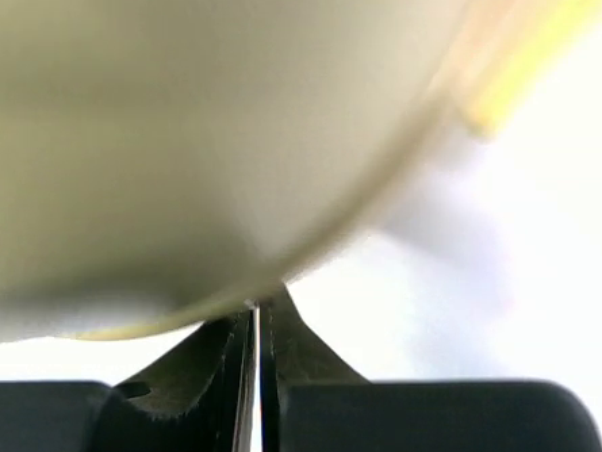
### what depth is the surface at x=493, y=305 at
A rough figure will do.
21 centimetres

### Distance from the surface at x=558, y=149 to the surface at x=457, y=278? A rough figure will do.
6 centimetres

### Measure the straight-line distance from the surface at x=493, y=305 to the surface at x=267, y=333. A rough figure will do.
13 centimetres

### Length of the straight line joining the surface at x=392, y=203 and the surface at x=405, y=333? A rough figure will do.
5 centimetres

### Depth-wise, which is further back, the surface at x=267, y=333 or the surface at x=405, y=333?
the surface at x=405, y=333

